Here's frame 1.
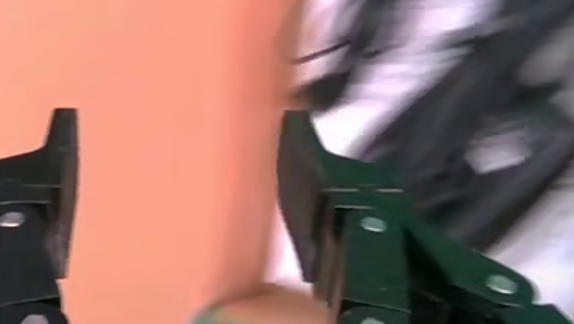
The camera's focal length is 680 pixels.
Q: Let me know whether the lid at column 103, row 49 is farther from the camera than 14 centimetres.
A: yes
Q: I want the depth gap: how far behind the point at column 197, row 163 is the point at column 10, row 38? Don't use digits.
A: six centimetres
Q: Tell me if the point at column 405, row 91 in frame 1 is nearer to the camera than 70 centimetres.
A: yes
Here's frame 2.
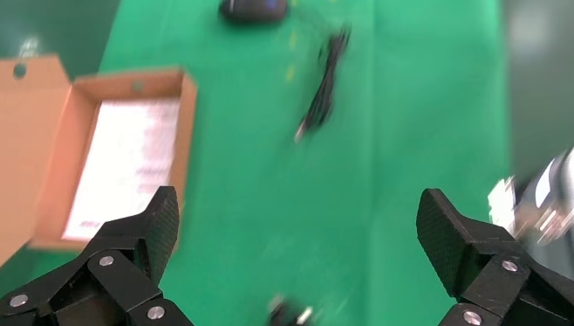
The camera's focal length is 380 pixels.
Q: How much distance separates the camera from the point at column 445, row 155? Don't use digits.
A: forty-five centimetres
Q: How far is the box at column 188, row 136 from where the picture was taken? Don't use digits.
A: fifty centimetres
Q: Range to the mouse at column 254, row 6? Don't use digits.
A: fifty-five centimetres
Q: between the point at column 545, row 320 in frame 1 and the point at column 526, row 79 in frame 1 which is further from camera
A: the point at column 526, row 79 in frame 1
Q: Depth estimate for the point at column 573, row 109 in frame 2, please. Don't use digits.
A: forty-four centimetres
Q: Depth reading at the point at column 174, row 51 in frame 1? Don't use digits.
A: thirty-two centimetres
